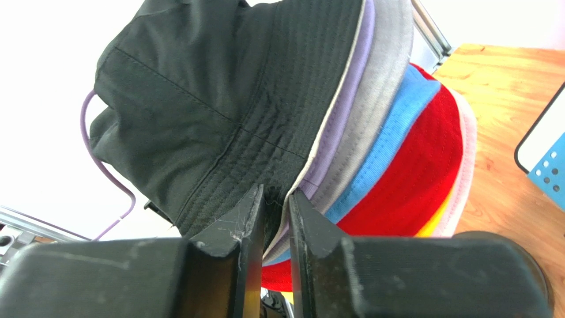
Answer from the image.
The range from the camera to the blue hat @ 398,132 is 13.5 centimetres.
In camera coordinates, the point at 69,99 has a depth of 62.2 centimetres.
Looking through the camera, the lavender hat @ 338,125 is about 13.5 centimetres away.
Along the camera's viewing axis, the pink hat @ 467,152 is 15.8 centimetres out.
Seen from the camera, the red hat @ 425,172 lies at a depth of 15.3 centimetres.
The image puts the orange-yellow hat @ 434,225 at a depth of 16.4 centimetres.
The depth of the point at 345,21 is 13.5 centimetres.
